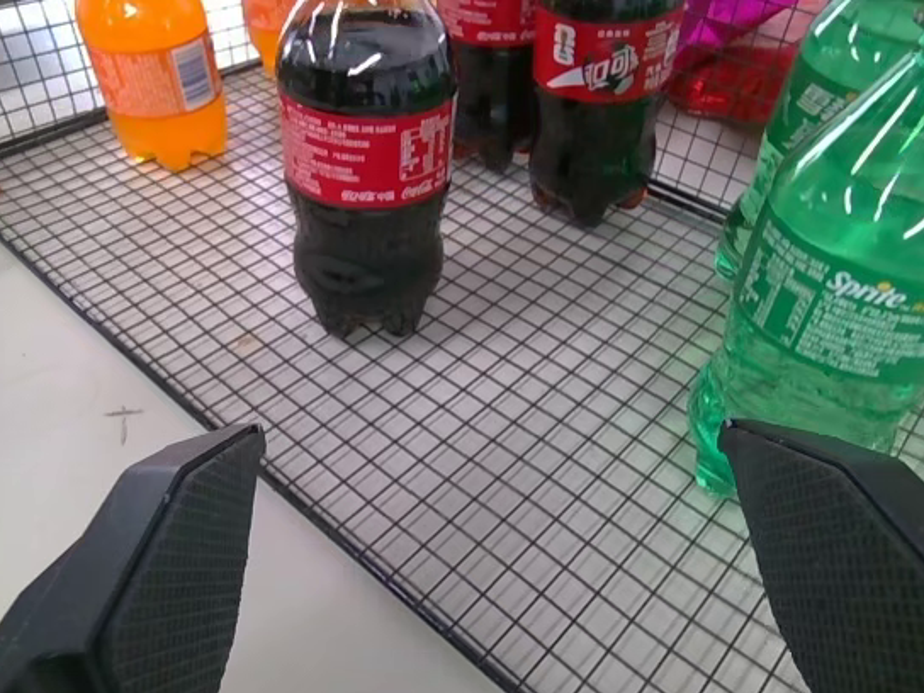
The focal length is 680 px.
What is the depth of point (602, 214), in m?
0.335
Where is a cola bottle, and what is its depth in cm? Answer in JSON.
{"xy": [605, 51], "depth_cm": 27.2}
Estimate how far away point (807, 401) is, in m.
0.188
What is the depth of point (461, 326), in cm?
29.2
